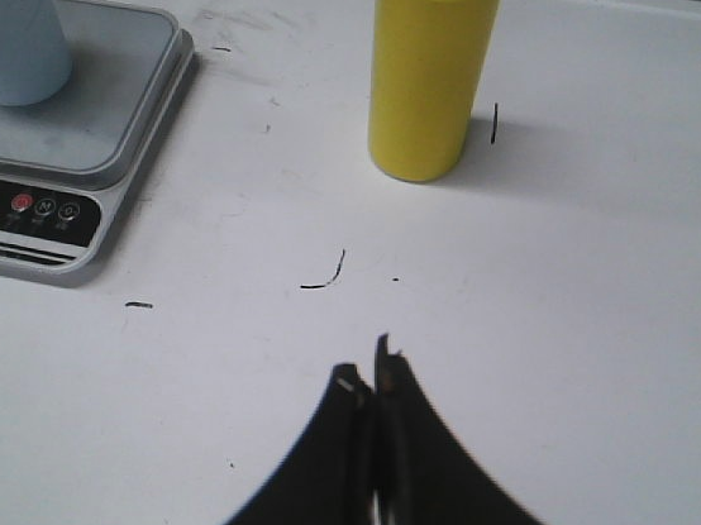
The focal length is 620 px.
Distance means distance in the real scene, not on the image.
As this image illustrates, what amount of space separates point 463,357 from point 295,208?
141 mm

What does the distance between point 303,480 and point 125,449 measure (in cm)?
27.9

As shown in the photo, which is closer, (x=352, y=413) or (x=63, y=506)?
(x=352, y=413)

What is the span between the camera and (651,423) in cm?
33.4

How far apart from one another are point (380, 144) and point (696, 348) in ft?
0.719

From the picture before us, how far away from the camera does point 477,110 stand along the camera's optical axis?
445mm

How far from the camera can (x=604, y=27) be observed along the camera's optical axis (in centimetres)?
49.1

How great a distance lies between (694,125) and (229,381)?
0.364m

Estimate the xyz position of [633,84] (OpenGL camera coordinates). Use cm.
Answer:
(21.1, 13.3, -46.0)

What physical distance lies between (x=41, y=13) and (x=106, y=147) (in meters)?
0.078

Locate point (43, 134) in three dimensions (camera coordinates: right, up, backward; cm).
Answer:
(-18.3, 7.7, -37.6)

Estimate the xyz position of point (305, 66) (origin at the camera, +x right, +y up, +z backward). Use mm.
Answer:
(-34, 147, -463)

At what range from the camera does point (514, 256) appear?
0.385 meters

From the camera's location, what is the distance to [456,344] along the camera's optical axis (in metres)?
0.355

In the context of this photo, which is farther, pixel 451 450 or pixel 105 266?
pixel 105 266

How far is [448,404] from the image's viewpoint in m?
0.338

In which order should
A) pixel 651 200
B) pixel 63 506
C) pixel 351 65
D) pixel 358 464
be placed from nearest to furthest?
pixel 358 464 → pixel 63 506 → pixel 651 200 → pixel 351 65

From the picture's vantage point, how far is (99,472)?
319 mm

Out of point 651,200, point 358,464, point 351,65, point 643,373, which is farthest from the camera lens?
point 351,65

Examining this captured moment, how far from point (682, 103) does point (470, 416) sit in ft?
0.958

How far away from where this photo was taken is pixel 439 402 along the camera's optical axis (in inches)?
13.32

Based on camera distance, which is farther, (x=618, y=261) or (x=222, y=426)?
(x=618, y=261)

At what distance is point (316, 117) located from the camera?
0.438 metres
